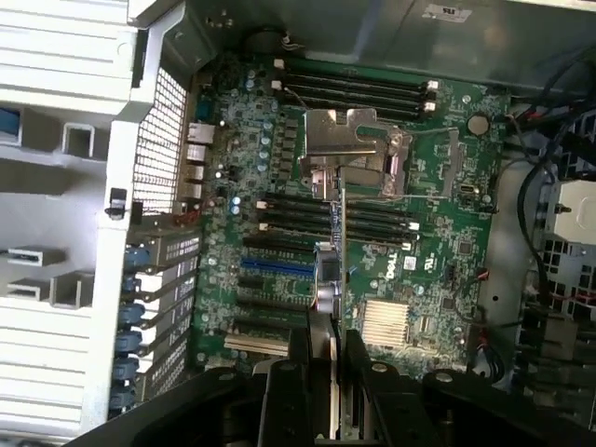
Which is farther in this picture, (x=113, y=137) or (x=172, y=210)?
(x=172, y=210)

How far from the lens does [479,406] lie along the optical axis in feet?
0.28

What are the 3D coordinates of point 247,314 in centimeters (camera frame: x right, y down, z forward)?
(-5.1, 8.8, 37.4)

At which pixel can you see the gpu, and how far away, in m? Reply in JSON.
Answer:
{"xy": [329, 278], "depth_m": 0.146}

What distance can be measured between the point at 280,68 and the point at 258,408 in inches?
12.51

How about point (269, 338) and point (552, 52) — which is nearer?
point (552, 52)

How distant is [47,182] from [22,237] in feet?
0.24

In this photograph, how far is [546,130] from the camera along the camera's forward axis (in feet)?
1.18

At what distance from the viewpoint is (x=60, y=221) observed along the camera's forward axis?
1.273 feet

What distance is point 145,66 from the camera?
0.752ft

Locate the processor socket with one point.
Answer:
(345,149)

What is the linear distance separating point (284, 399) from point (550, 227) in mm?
284

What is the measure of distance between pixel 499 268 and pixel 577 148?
0.13 m

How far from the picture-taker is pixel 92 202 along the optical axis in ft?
1.27

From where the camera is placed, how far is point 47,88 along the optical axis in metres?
0.39

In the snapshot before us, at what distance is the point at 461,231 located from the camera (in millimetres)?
362

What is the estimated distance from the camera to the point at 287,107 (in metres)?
0.36

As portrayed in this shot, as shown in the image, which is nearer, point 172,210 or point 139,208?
point 139,208

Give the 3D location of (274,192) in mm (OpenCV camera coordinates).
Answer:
(-22, -35, 359)
